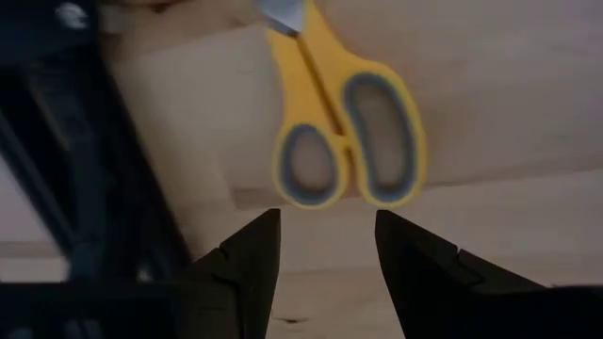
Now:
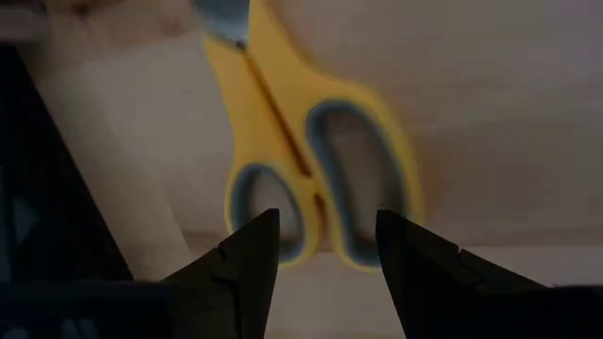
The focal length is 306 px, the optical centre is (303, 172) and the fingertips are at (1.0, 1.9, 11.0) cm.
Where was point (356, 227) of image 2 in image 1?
[378, 173]
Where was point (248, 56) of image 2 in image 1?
[299, 42]
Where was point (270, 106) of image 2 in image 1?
[315, 79]
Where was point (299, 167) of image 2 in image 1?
[335, 126]
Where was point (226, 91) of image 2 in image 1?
[281, 70]
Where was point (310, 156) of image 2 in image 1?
[344, 118]
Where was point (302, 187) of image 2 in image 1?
[337, 142]
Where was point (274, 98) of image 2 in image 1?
[319, 73]
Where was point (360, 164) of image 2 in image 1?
[381, 123]
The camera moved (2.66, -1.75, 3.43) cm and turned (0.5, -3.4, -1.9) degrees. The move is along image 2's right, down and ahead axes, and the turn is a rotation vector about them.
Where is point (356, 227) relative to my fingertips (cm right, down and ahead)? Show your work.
Same point in image 1: (378, 173)
Lens distortion: small
With the camera's turn undone = (378, 173) rotated by (-0.5, 3.4, 1.9) degrees = (397, 179)
Parallax in y = 179 - 227 = -48 px
Pixels from centre = 179 - 172 = 7 px
Depth = (focal length · move down - pixels from centre · move ahead) / parallax = (306 · (-1.75) - 7 · 3.43) / (-48) = (-535.5 - 24.01) / (-48) = -559.51 / (-48) = 11.7 cm
Right of the camera = (x - centre x) · depth / focal length = (356 - 303) · 11.7 / 306 = 2.0 cm
Down from the camera = (y - centre y) · depth / focal length = (227 - 172) · 11.7 / 306 = 2.1 cm
From the fingertips = (right, down, depth) - fingertips = (2.0, 2.1, 11.7) - (1.0, 1.9, 11.0) = (1.0, 0.2, 0.7) cm
If I closed now, would that point be between the fingertips? maybe
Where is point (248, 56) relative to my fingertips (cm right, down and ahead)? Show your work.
Same point in image 1: (299, 42)
Lens distortion: small
With the camera's turn undone = (299, 42) rotated by (-0.5, 3.4, 1.9) degrees = (321, 45)
Parallax in x = 321 - 248 = 73 px
Pixels from centre = 321 - 303 = 18 px
Depth = (focal length · move right - pixels from centre · move ahead) / parallax = (306 · 2.66 - 18 · 3.43) / 73 = (813.96 - 61.74) / 73 = 752.22 / 73 = 10.3 cm
Right of the camera = (x - centre x) · depth / focal length = (248 - 303) · 10.3 / 306 = -1.9 cm
Down from the camera = (y - centre y) · depth / focal length = (56 - 172) · 10.3 / 306 = -3.9 cm
From the fingertips = (right, down, depth) - fingertips = (-1.9, -3.9, 10.3) - (1.0, 1.9, 11.0) = (-2.9, -5.8, -0.7) cm
If I closed now, would that point be between the fingertips? no
